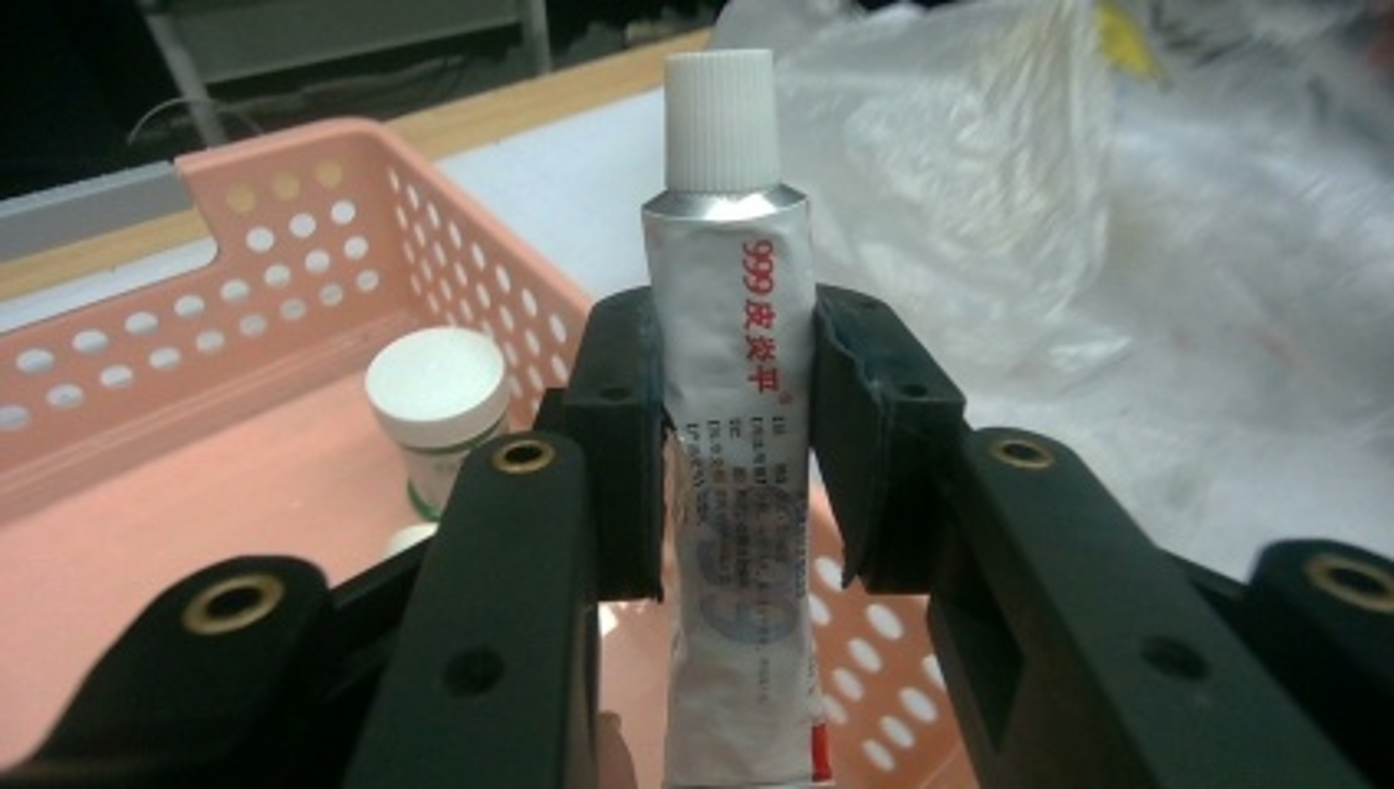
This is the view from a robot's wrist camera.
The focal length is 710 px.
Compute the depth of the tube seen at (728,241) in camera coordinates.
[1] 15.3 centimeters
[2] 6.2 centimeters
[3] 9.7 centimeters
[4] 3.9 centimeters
[3]
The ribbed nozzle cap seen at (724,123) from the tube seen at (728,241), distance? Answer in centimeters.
1.6 centimeters
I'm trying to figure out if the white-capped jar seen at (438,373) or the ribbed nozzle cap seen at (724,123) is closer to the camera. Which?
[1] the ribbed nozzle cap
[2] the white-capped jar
[1]
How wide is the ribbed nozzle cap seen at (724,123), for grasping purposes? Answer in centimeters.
1.5 centimeters
